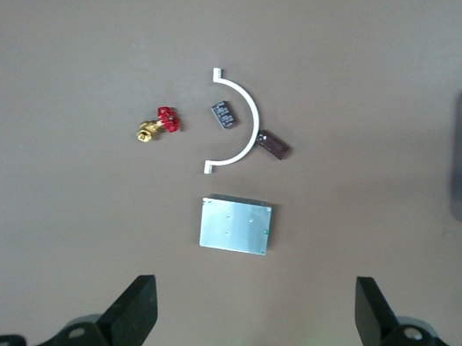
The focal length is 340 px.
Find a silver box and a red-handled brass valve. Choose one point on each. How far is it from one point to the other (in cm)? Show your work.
Silver box: at (234, 222), depth ≈ 64.5 cm
Red-handled brass valve: at (168, 120), depth ≈ 61.4 cm
Offset in the image plane ≈ 22.4 cm
Depth offset = 64.5 - 61.4 = 3.1 cm
Straight-line distance = sqrt(offset in the image plane^2 + depth offset^2) = sqrt(22.4^2 + 3.1^2) = 22.6 cm
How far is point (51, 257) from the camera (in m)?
0.720
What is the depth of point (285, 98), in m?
0.637
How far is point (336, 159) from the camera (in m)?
0.653
